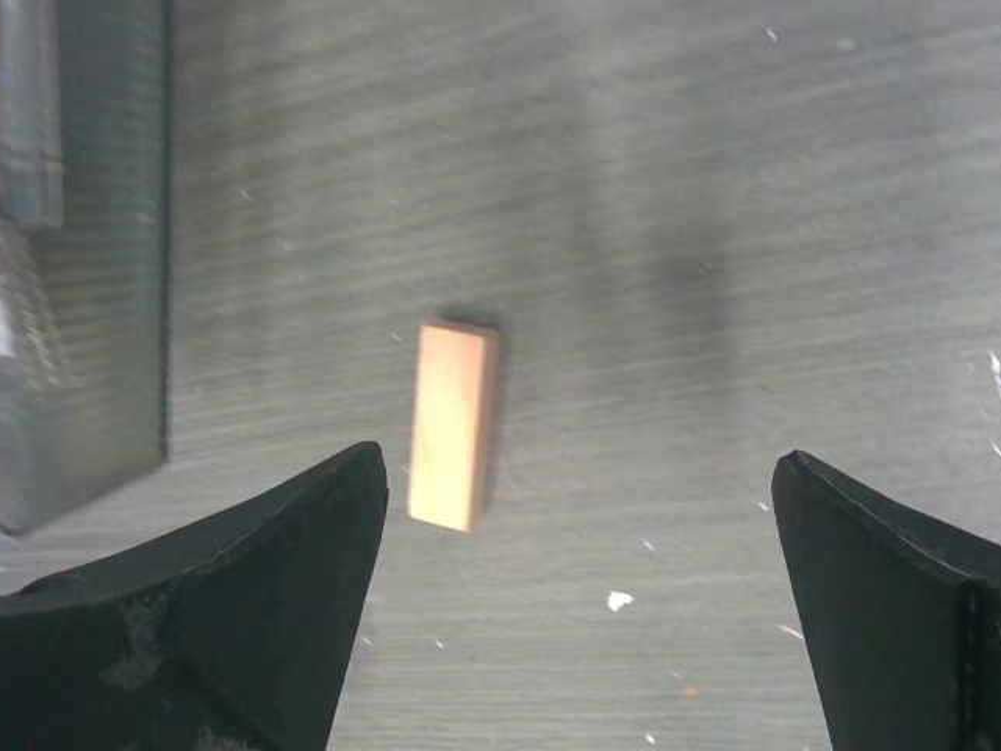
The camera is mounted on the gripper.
How long is the peach sponge block seen at column 454, row 427 (centimetres)? Roughly is fine. Answer: 8 cm
How broad is the peach sponge block seen at column 454, row 427 (centimetres)? Roughly is fine. Answer: 3 cm
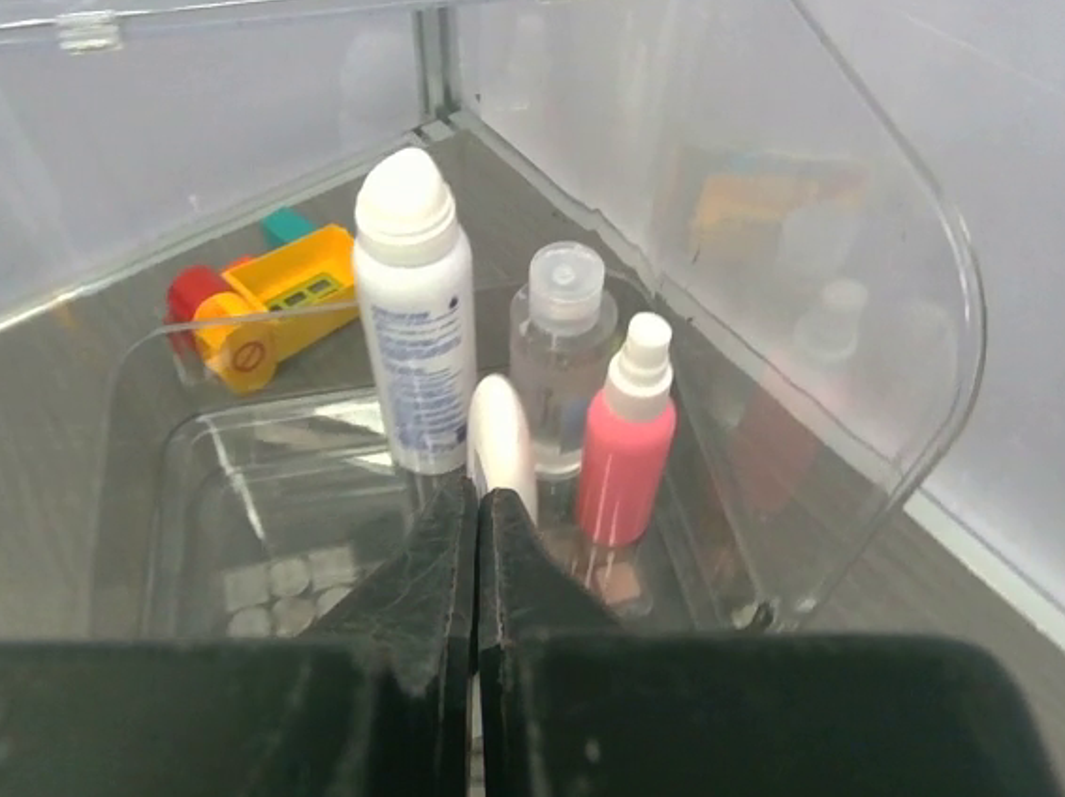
How broad is the white bottle seen at column 411, row 312 (centimetres)? Roughly is fine. Answer: 4 cm
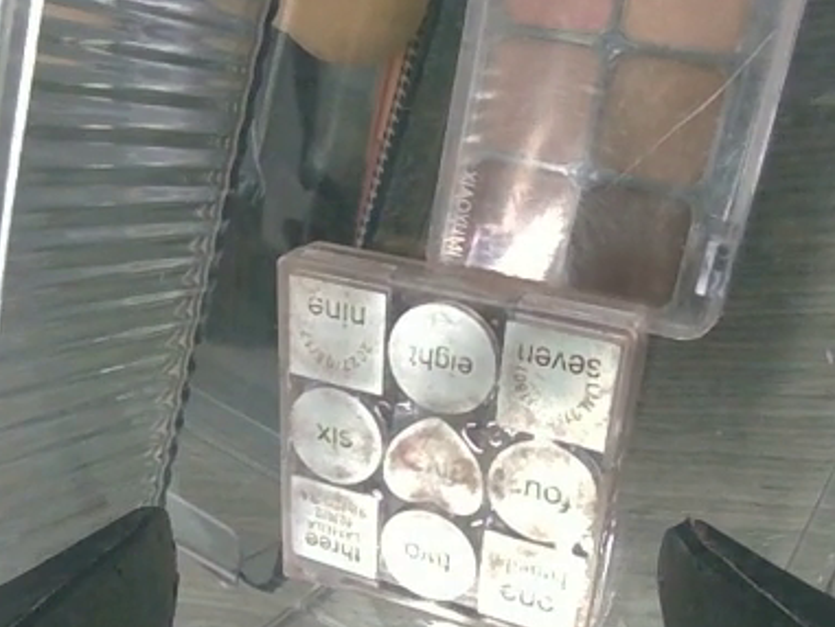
How broad is the nine-pan square palette seen at column 448, row 452 (centimetres)? Roughly is fine. Answer: 6 cm
